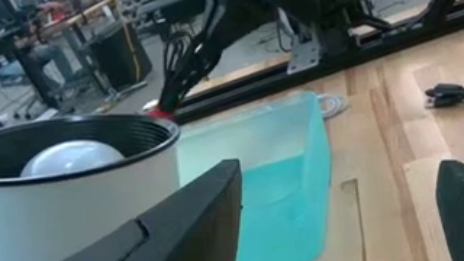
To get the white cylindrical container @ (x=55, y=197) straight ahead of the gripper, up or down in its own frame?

It's down.

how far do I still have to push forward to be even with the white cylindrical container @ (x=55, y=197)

About 77 mm.

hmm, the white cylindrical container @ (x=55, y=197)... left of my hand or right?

The answer is left.

